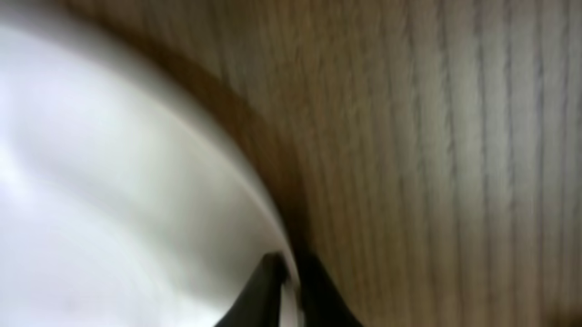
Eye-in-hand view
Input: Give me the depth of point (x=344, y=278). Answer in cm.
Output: Its depth is about 9.8 cm.
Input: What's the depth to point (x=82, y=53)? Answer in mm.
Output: About 76 mm from the camera.
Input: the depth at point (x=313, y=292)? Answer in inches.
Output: Around 2.7 in.
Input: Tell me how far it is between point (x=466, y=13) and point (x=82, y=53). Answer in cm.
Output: About 9.7 cm, straight-line.
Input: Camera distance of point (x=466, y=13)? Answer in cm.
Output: Looks like 7.0 cm.
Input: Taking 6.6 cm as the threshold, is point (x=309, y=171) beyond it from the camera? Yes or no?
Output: Yes.
